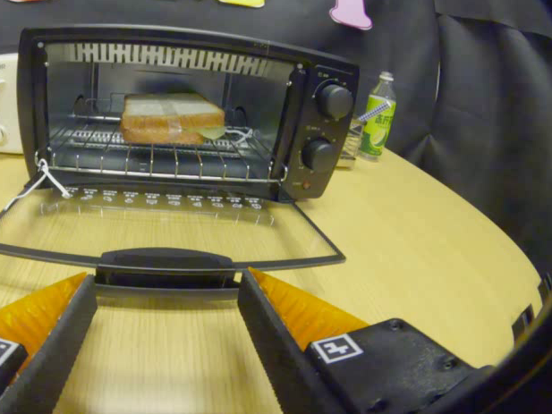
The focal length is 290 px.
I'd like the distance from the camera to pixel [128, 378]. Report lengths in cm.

about 11.0 centimetres

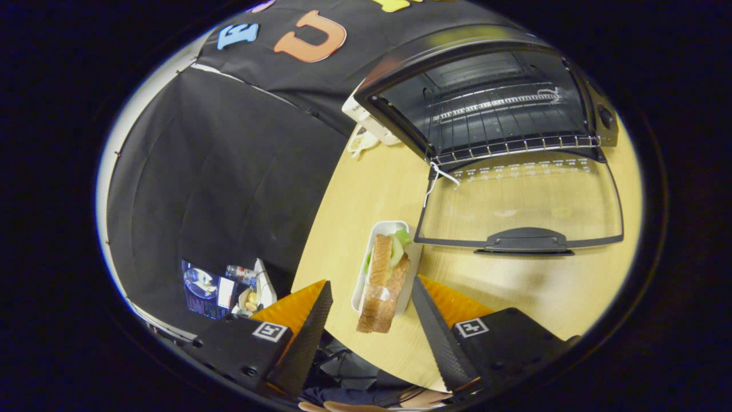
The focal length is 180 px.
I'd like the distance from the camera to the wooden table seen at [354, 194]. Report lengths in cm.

about 43.4 centimetres

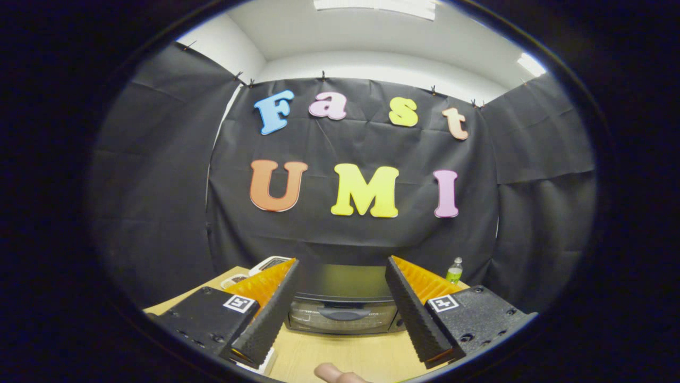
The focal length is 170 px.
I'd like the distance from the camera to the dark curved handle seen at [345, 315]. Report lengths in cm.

about 26.9 centimetres

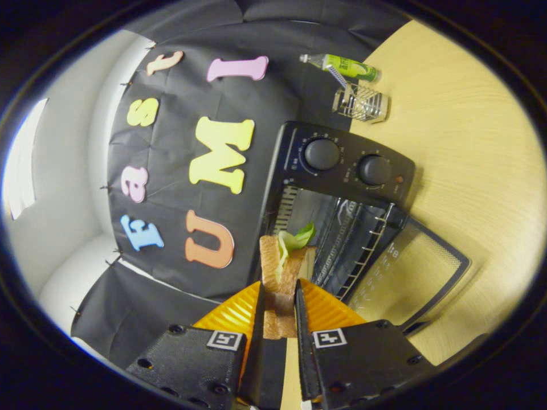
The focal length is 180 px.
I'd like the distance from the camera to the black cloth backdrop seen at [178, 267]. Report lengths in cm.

about 86.9 centimetres

